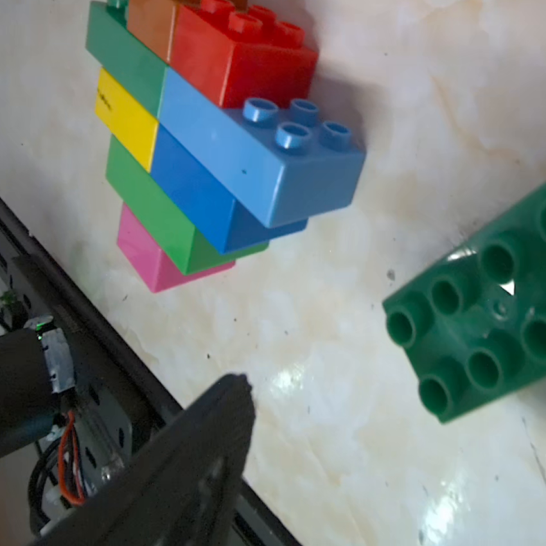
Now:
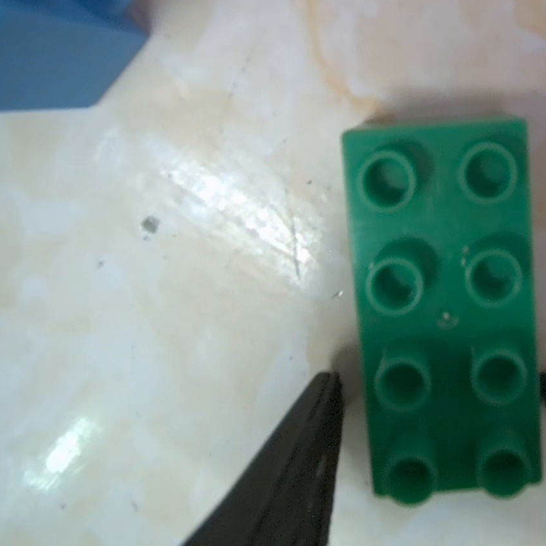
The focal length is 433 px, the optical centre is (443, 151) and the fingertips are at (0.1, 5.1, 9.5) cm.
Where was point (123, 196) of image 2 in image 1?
[374, 259]
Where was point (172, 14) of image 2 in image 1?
[374, 134]
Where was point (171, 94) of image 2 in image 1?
[383, 185]
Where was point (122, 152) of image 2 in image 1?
[368, 230]
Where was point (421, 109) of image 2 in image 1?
[536, 141]
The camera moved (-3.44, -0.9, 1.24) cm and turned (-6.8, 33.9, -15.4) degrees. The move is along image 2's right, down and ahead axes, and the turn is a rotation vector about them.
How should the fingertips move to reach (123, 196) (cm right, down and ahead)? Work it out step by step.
In image 1: (374, 259)
Lens distortion: small
With the camera's turn undone = (374, 259) rotated by (6.8, -33.9, 15.4) degrees = (16, 161)
Shift in x = 16 - 123 = -107 px
Pixels from centre = 16 - 443 = -427 px
Depth = (focal length * move right - pixels from centre * move ahead) / shift = (433 * (-3.44) - (-427) * 1.24) / (-107) = (-1489.52 - (-529.48)) / (-107) = -960.04 / (-107) = 9.0 cm
Right of the camera = (x - centre x) * depth / focal length = (123 - 443) * 9.0 / 433 = -6.7 cm
Down from the camera = (y - centre y) * depth / focal length = (196 - 151) * 9.0 / 433 = 0.9 cm
From the fingertips = (right, down, depth) - fingertips = (-6.7, 0.9, 9.0) - (0.1, 5.1, 9.5) = (-6.8, -4.2, -0.5) cm
Would closing now pinch that exact spot? no
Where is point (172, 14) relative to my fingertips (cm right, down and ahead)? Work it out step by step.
In image 1: (374, 134)
Lens distortion: small
With the camera's turn undone = (374, 134) rotated by (6.8, -33.9, 15.4) degrees = (59, -2)
Shift in x = 59 - 172 = -113 px
Pixels from centre = 59 - 443 = -384 px
Depth = (focal length * move right - pixels from centre * move ahead) / shift = (433 * (-3.44) - (-384) * 1.24) / (-113) = (-1489.52 - (-476.16)) / (-113) = -1013.36 / (-113) = 9.0 cm
Right of the camera ≈ -5.6 cm
Down from the camera ≈ -2.6 cm
From the fingertips = (right, down, depth) - fingertips = (-5.6, -2.6, 9.0) - (0.1, 5.1, 9.5) = (-5.7, -7.7, -0.5) cm
Would closing now pinch that exact spot? no
